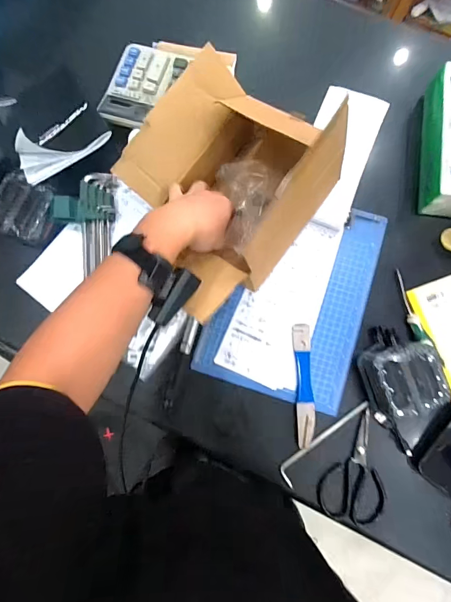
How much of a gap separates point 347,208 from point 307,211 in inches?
3.74

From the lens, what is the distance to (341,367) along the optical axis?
53.9 cm

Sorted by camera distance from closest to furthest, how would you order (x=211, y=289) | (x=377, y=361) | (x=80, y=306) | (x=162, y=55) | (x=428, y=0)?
1. (x=80, y=306)
2. (x=211, y=289)
3. (x=377, y=361)
4. (x=162, y=55)
5. (x=428, y=0)

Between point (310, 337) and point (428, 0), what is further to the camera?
point (428, 0)

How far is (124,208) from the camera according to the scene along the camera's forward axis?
566mm

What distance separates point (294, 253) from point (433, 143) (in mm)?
259

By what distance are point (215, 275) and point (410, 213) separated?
346mm

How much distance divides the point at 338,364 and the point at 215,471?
0.780 feet

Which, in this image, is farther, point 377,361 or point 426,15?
point 426,15

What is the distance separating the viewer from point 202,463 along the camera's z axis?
0.528 metres

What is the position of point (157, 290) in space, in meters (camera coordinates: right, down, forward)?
(-0.068, -0.011, 0.359)

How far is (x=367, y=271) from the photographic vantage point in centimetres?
56.1

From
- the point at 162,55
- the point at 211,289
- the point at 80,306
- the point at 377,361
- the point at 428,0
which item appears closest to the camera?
the point at 80,306

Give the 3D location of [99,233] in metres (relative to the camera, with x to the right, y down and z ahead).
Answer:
(-0.192, -0.103, 0.552)

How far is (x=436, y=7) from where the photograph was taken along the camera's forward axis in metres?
1.508

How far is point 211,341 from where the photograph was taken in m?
0.547

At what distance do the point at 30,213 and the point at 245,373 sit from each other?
0.415 meters

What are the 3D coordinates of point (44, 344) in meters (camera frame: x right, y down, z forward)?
(-0.158, 0.038, 0.316)

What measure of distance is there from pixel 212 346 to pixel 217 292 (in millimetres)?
130

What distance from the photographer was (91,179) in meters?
0.553

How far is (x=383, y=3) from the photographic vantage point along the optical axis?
1.544 m

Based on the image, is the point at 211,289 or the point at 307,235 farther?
the point at 307,235

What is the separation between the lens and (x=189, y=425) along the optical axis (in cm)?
53.4
